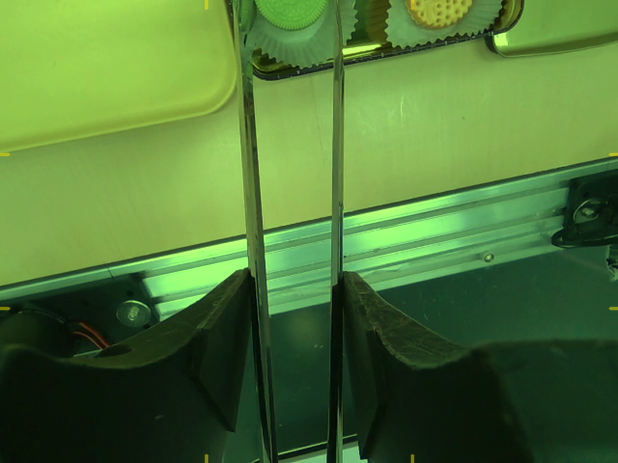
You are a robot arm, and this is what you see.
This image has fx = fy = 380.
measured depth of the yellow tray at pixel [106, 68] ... 25 cm
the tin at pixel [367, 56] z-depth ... 24 cm
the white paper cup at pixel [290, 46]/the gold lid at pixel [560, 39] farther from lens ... The gold lid
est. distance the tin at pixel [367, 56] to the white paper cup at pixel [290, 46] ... 5 cm
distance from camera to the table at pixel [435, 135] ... 31 cm
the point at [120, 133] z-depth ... 28 cm
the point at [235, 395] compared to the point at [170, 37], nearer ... The point at [235, 395]
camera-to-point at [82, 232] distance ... 31 cm
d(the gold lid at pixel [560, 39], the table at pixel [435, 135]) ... 11 cm
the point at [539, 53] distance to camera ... 28 cm
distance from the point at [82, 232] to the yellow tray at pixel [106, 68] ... 13 cm
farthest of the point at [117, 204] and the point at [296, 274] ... The point at [296, 274]
